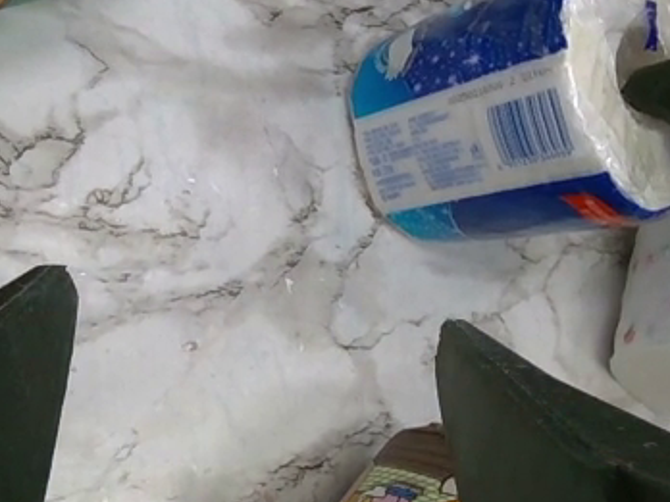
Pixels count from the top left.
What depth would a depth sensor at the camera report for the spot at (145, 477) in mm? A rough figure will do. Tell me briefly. The depth of the spot at (145, 477) is 258 mm.
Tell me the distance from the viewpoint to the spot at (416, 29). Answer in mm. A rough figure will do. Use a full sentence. The distance from the camera to the spot at (416, 29) is 306 mm.
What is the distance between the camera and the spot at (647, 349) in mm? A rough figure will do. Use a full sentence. The spot at (647, 349) has a depth from the camera of 404 mm.
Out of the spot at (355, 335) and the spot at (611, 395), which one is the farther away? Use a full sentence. Of the spot at (355, 335) and the spot at (611, 395), the more distant from the viewpoint is the spot at (611, 395).
